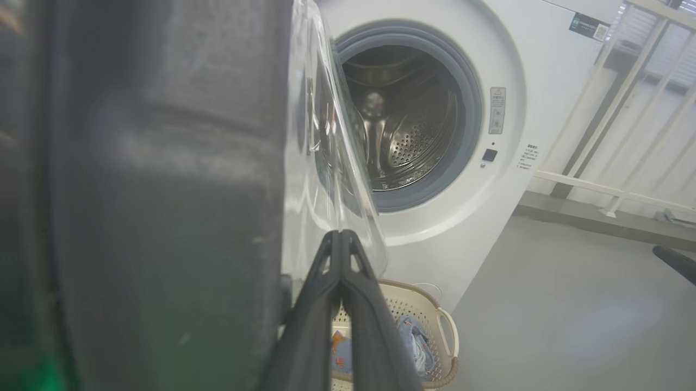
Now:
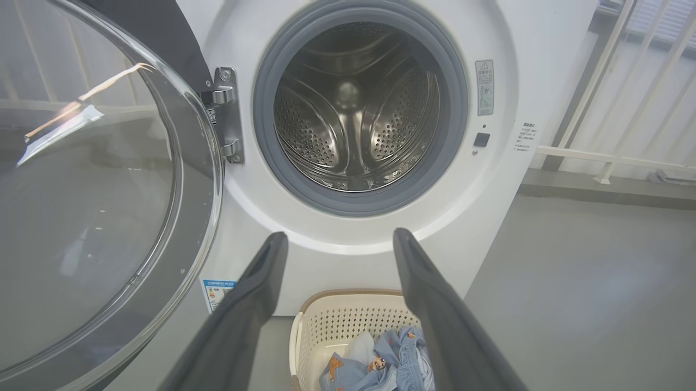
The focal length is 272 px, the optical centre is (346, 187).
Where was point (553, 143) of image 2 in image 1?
[564, 172]
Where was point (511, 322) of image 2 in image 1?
[502, 330]
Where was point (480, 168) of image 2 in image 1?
[485, 181]
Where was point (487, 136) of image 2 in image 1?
[495, 152]
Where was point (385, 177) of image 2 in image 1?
[399, 182]
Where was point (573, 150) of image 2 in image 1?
[582, 180]
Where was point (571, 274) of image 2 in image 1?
[565, 296]
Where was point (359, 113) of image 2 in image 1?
[382, 121]
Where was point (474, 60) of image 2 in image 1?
[490, 86]
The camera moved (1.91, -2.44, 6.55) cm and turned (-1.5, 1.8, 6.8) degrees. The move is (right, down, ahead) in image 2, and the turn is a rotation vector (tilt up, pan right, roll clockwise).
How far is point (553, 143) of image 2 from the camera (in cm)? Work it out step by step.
Same point in image 1: (564, 172)
Lens distortion: small
Corrected for the turn = (564, 172) rotated by (1.5, -1.8, -6.8) degrees = (547, 141)
Shift in x = 547 - 553 = -6 px, too small to triangulate
Depth by eye ≈ 132.6 cm
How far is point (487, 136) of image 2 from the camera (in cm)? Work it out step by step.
Same point in image 1: (495, 152)
Lens distortion: small
Corrected for the turn = (495, 152) rotated by (1.5, -1.8, -6.8) degrees = (479, 129)
Shift in x = 479 - 487 = -8 px, too small to triangulate
Depth by eye ≈ 42.7 cm
